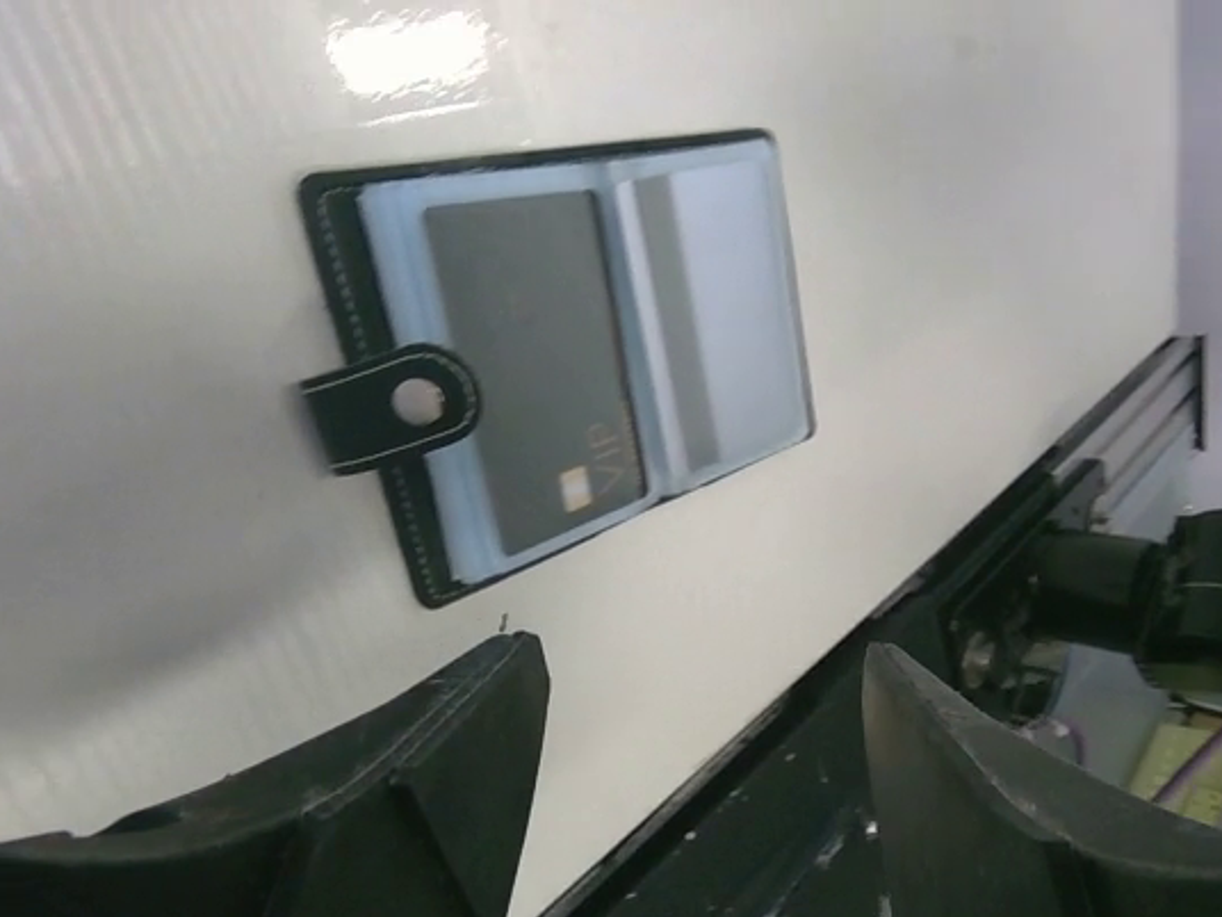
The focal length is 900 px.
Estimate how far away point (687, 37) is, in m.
0.260
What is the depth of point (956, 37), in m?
0.368
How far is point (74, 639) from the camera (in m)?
0.169
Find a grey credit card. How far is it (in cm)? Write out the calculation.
Position in the image: (518, 261)
Opposite edges: (506, 200), (581, 524)
Size in the image = sqrt((581 - 506)**2 + (524 - 200)**2) = 333 px
True size ~ 8.4 cm
Distance from the camera = focal length * true size / size in the image = 900 * 8.4 / 333 = 22.7 cm
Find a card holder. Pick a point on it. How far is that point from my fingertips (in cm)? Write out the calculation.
Where the fingertips would meet: at (700, 653), depth ~ 15.0 cm
Card holder: at (584, 309), depth ~ 23.6 cm
Forward = object depth - fingertip depth = 23.6 - 15.0 = 8.6 cm
Right of the fingertips ~ -3.3 cm
Down from the fingertips ~ -8.2 cm
Distance = sqrt(forward**2 + right**2 + down**2) = sqrt(8.6**2 + (-3.3)**2 + (-8.2)**2) = 12.3 cm
